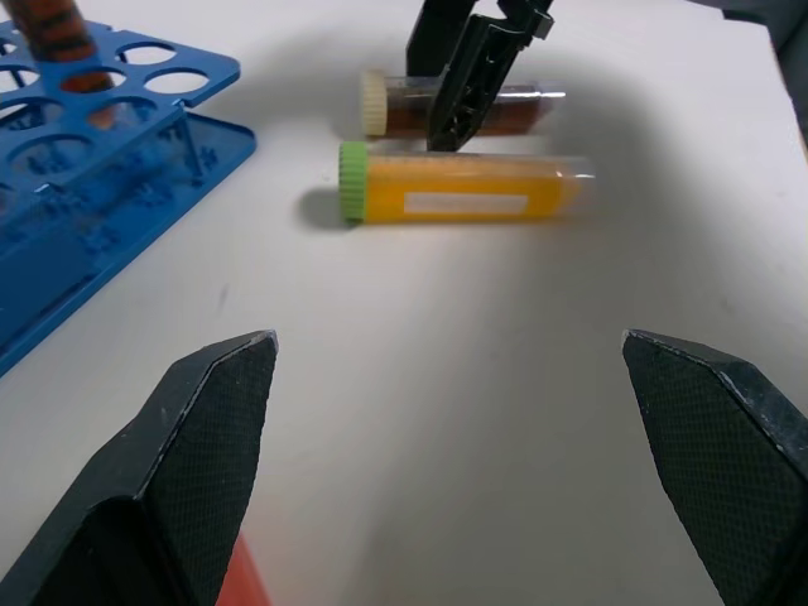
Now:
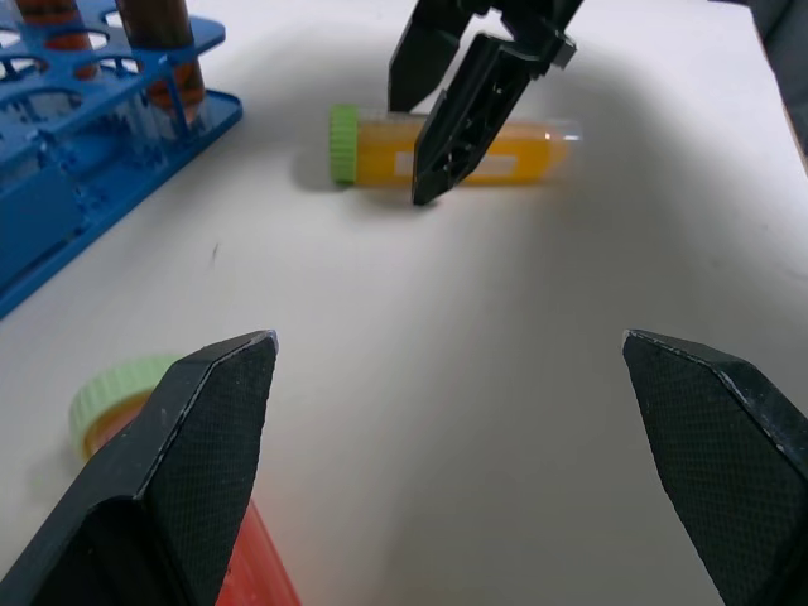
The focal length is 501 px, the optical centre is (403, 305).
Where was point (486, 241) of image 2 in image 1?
[495, 284]
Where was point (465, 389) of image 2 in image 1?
[472, 445]
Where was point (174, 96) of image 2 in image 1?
[187, 136]
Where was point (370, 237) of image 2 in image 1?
[379, 280]
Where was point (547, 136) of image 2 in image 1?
[558, 175]
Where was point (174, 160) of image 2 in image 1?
[186, 199]
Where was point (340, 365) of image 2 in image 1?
[347, 418]
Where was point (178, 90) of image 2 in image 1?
[190, 129]
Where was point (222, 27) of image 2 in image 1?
[237, 63]
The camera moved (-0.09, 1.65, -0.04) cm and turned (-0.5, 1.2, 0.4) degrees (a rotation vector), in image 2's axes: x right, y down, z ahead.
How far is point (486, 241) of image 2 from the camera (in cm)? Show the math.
In image 1: (495, 284)
Lens distortion: small
Corrected for the turn = (495, 284) rotated by (0.5, -1.2, -0.4) degrees = (484, 279)
Parallax in y = 279 - 241 = 38 px
Pixels from centre = 279 - 305 = -26 px
Depth = (focal length * move down - pixels from centre * move ahead) / parallax = (501 * 1.65 - (-26) * (-0.04)) / 38 = (826.65 - 1.04) / 38 = 825.61 / 38 = 21.7 cm
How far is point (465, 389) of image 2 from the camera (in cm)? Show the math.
In image 1: (472, 445)
Lens distortion: small
Corrected for the turn = (472, 445) rotated by (0.5, -1.2, -0.4) degrees = (462, 439)
Parallax in y = 439 - 389 = 50 px
Pixels from centre = 439 - 305 = 134 px
Depth = (focal length * move down - pixels from centre * move ahead) / parallax = (501 * 1.65 - 134 * (-0.04)) / 50 = (826.65 - (-5.36)) / 50 = 832.01 / 50 = 16.6 cm
